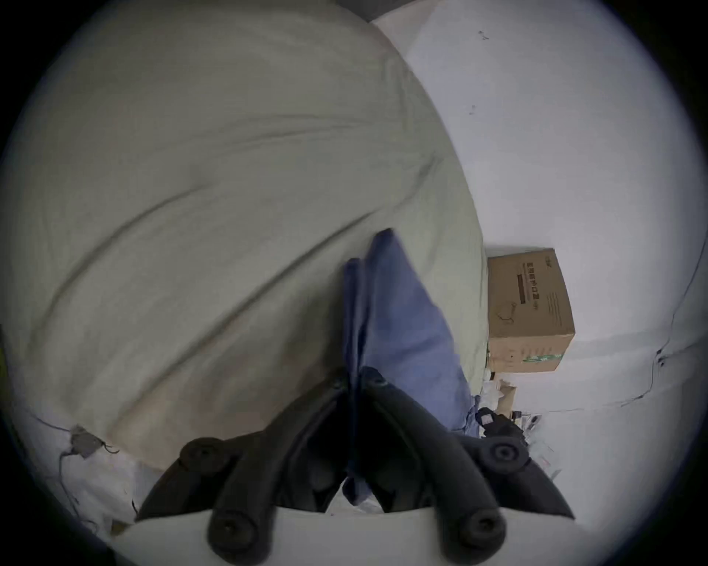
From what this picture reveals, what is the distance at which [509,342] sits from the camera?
2.783ft

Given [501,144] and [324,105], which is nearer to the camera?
[324,105]

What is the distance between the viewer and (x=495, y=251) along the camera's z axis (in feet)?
3.785

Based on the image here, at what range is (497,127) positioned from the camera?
625 millimetres

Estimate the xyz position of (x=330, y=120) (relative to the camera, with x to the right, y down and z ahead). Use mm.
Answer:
(-20, -139, 142)

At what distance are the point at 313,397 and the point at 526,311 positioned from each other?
3.925ft

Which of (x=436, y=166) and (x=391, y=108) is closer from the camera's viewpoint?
(x=391, y=108)

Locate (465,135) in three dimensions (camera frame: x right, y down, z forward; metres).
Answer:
(0.522, -0.697, 0.733)

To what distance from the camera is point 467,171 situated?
2.855ft

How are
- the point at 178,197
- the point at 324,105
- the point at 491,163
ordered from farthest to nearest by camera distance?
the point at 491,163, the point at 324,105, the point at 178,197

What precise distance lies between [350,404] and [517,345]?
1157 millimetres

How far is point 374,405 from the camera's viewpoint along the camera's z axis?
0.076m

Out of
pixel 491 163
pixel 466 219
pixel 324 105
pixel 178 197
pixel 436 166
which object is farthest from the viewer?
pixel 491 163

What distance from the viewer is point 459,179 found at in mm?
670

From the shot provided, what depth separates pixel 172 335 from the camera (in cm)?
6.2

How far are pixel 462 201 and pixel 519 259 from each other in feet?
2.649

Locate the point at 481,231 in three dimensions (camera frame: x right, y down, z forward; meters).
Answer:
(0.770, -0.319, 1.095)

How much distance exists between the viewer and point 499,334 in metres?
0.874

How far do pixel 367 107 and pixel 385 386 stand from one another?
0.897ft

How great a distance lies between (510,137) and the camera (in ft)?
2.063

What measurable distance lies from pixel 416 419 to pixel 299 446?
41mm

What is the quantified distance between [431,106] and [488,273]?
3.279 feet

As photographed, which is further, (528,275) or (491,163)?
(528,275)
